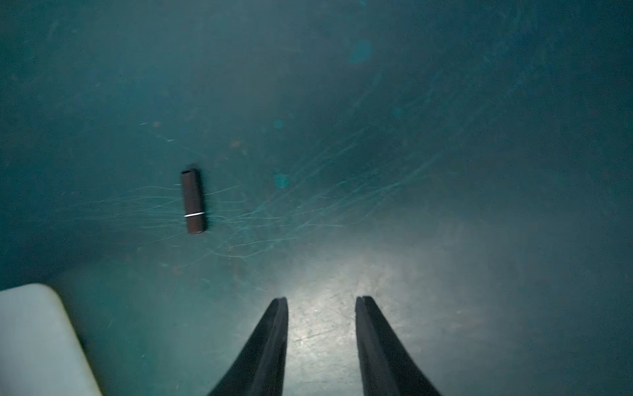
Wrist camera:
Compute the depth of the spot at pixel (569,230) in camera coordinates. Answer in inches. 5.9 in.
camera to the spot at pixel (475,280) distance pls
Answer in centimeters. 16.3 cm.
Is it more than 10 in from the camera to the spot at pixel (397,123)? No.
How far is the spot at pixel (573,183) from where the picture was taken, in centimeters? 15.0 cm.
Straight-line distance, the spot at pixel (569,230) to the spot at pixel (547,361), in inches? 3.4 in.
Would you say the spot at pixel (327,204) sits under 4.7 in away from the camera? No.
